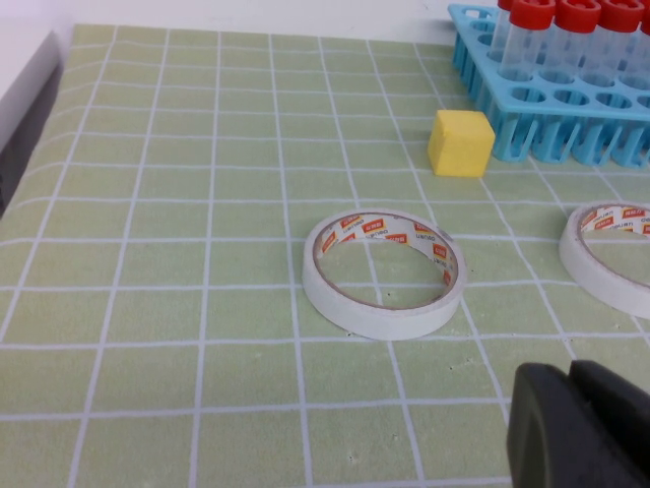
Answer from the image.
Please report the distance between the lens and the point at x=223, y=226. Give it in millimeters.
about 418 millimeters
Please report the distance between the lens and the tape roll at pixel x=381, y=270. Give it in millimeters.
about 399 millimeters
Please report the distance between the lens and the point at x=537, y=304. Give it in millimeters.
about 391 millimeters
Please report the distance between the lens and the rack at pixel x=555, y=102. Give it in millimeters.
about 486 millimeters
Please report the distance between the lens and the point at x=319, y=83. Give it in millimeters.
about 615 millimeters
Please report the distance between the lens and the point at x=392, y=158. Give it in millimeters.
about 515 millimeters
